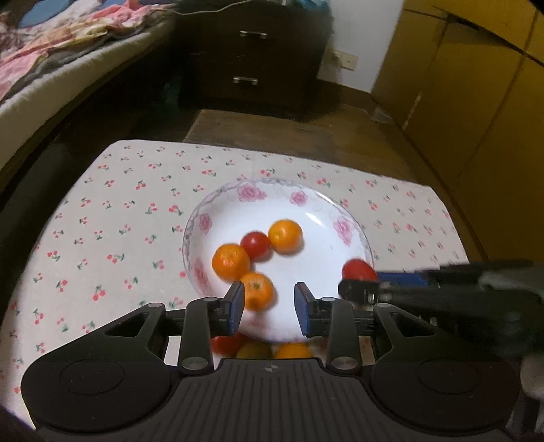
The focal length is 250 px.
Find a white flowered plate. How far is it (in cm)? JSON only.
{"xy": [240, 207], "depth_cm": 28.2}
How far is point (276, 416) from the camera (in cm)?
4.3
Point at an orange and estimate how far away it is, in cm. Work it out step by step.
Pixel: (231, 260)
Edge pixels: (218, 248), (242, 275)
Size in pixels = √((242 − 218)² + (275 − 248)²) = 36 px
Actual size ≈ 3.2 cm
Distance from the camera = focal length × actual size ÷ size in pixels = 250 × 3.2 ÷ 36 = 22.2 cm
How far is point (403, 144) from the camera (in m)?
1.029
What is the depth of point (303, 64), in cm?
83.4
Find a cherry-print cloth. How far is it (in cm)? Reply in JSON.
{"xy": [106, 255], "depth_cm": 22.2}
